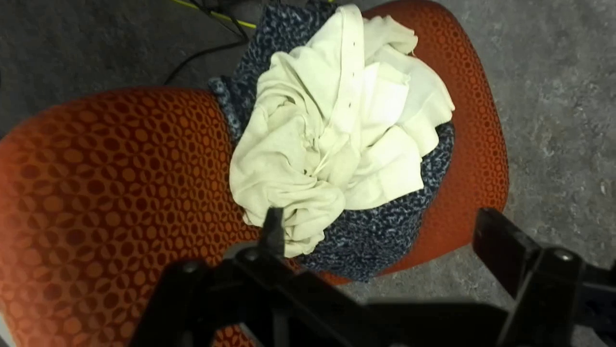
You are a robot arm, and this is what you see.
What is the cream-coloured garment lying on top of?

A dark speckled knitted fabric

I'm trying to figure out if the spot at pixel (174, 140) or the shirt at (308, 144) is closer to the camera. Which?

spot at pixel (174, 140)

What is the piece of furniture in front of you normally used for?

Sitting on

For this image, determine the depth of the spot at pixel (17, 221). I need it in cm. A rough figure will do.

26

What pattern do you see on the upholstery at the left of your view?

It has a repeating pattern of circles and petal-like shapes in orange and dark red.

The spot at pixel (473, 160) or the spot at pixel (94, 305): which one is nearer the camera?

spot at pixel (94, 305)

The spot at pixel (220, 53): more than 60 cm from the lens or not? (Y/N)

Y

